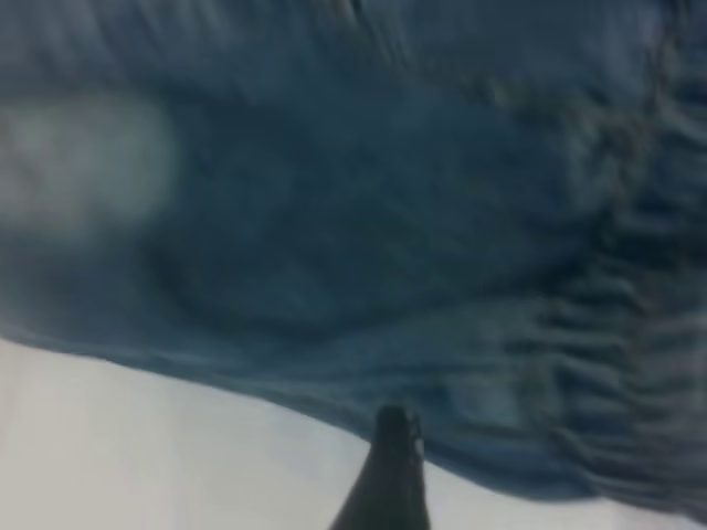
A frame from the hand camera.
The spot at (46,401) sits 0.35 metres from the camera.
The picture puts the spot at (267,474) at a depth of 0.27 metres.
The spot at (60,422) is at a depth of 0.34 metres.
The spot at (227,495) and the spot at (60,422) are 0.11 metres apart.
